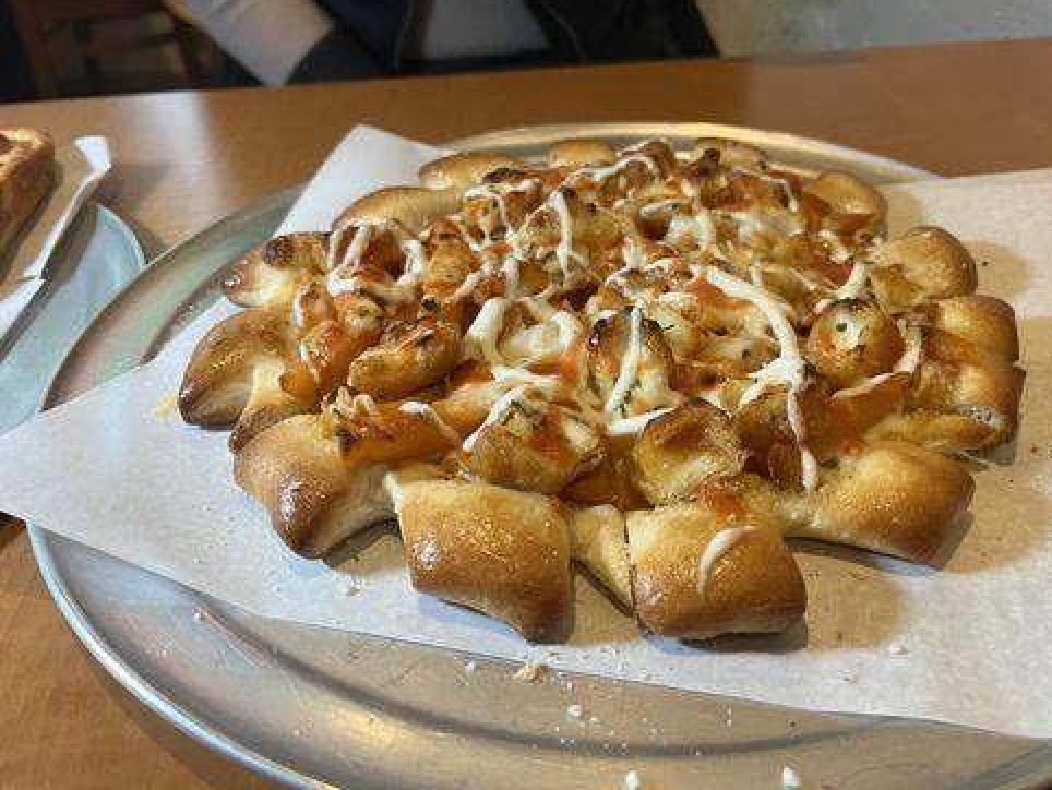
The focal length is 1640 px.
The estimated length of the pizza near <612, 382> is 0.320 m.
